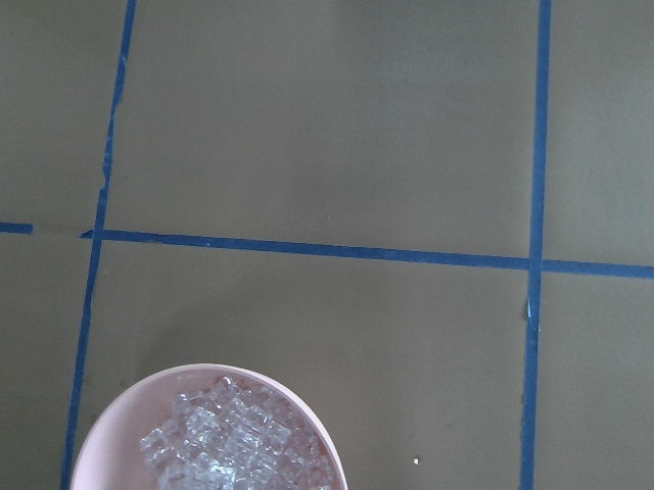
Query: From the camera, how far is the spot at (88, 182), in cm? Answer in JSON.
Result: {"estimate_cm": 47.1}
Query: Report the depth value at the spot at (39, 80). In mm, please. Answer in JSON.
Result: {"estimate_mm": 493}
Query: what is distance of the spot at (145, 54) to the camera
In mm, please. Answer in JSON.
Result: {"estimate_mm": 478}
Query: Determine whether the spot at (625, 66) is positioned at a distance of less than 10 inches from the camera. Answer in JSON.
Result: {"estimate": false}
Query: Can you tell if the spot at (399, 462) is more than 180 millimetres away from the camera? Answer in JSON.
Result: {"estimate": true}
